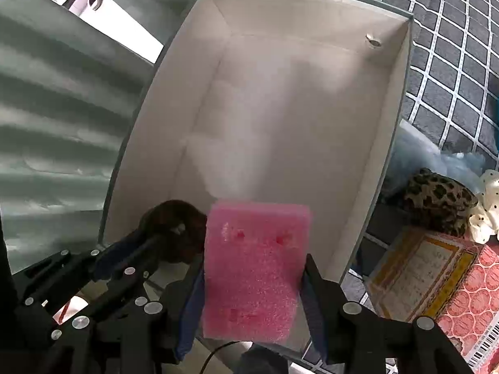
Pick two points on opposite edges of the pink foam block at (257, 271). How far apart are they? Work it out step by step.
Real size ≈ 4.3 cm
Opposite edges: (204, 268), (302, 274)
Size in pixels = √((302 − 204)² + (274 − 268)²) = 98 px
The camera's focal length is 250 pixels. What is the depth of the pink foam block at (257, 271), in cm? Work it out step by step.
Depth = focal length × real size ÷ size in pixels = 250 × 4.3 ÷ 98 = 11.0 cm
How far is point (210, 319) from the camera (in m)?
0.11
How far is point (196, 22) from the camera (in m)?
0.20
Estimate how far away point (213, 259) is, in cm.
10.4
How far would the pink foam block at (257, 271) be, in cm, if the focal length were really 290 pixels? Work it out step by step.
Depth = focal length × real size ÷ size in pixels = 290 × 4.3 ÷ 98 = 12.7 cm
